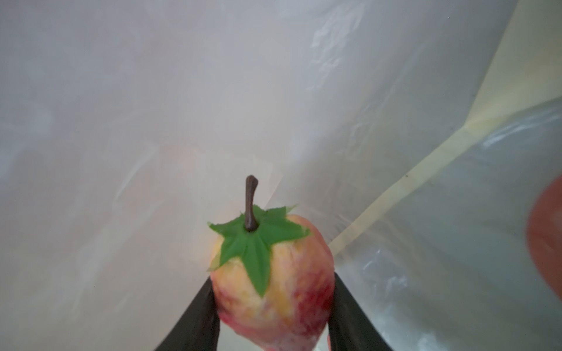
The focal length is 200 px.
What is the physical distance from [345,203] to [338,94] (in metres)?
0.074

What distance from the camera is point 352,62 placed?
0.450ft

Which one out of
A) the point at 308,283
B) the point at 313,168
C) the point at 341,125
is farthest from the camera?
the point at 313,168

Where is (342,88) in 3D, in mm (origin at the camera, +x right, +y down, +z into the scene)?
(49, -55, 142)

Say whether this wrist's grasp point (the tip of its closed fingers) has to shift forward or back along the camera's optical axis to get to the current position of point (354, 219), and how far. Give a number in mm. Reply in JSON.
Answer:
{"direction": "forward", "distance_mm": 39}

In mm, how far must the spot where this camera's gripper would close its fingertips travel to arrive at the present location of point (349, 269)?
67

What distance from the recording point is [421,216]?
0.103 m

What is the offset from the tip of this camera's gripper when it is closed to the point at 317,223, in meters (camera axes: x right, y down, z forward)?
(0.035, -0.010, 0.064)

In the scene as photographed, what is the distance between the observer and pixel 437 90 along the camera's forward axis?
0.324ft

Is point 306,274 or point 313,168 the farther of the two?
point 313,168

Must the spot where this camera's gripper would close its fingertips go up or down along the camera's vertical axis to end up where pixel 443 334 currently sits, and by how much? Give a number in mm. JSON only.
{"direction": "down", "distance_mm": 23}

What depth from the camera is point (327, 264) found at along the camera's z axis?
3.10 inches

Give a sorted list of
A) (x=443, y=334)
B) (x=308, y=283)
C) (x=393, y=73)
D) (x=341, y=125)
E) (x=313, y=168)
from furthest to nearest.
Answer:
1. (x=313, y=168)
2. (x=341, y=125)
3. (x=393, y=73)
4. (x=443, y=334)
5. (x=308, y=283)

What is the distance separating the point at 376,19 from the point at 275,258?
14.5 centimetres

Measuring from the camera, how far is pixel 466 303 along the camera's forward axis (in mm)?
88

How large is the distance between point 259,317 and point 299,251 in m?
0.025

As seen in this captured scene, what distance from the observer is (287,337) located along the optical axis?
0.071 m

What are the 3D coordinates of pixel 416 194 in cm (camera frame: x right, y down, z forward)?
(7.5, 1.2, 10.5)

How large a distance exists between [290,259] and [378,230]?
7.5 cm

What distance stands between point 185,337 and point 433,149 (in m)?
0.128

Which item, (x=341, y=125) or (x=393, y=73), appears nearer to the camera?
(x=393, y=73)

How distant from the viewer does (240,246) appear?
0.250ft

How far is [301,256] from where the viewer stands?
0.242 ft

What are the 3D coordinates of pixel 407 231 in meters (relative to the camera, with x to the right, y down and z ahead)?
(0.072, 0.032, 0.108)

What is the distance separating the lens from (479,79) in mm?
87

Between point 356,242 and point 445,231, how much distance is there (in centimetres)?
4.9
